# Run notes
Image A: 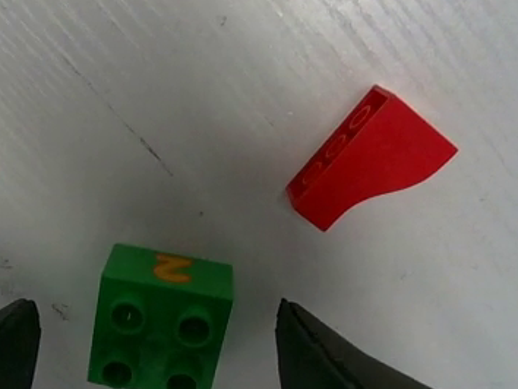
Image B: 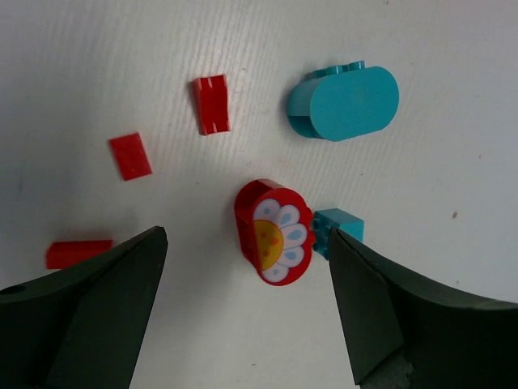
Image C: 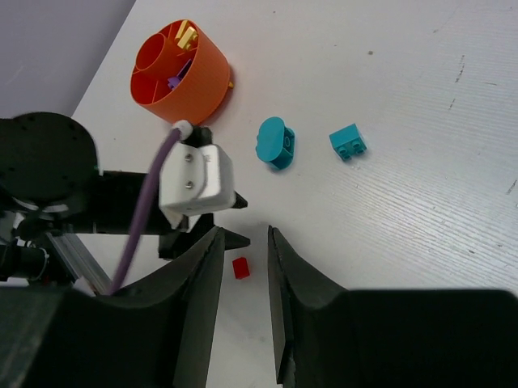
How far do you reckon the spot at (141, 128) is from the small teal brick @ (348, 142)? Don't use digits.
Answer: forty-five centimetres
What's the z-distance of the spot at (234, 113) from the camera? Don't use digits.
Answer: fifty centimetres
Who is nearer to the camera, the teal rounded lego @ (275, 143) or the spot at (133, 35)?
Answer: the teal rounded lego @ (275, 143)
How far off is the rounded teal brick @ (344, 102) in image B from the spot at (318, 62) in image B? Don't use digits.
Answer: four centimetres
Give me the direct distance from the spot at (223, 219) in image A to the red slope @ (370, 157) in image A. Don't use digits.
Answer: four centimetres
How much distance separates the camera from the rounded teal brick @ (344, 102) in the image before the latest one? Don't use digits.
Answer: eighteen centimetres
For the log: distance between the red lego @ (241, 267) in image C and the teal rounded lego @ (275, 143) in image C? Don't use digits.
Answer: sixteen centimetres
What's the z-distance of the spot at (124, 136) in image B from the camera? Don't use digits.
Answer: seventeen centimetres
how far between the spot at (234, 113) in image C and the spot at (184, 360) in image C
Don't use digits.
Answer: forty-six centimetres
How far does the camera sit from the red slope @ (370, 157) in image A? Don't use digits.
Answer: thirteen centimetres
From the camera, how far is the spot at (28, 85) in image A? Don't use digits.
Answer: thirteen centimetres
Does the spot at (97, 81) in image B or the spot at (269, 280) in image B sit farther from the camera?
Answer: the spot at (269, 280) in image B
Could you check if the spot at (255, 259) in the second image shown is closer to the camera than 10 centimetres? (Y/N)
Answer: N
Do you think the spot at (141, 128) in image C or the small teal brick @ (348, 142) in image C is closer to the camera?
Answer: the small teal brick @ (348, 142) in image C
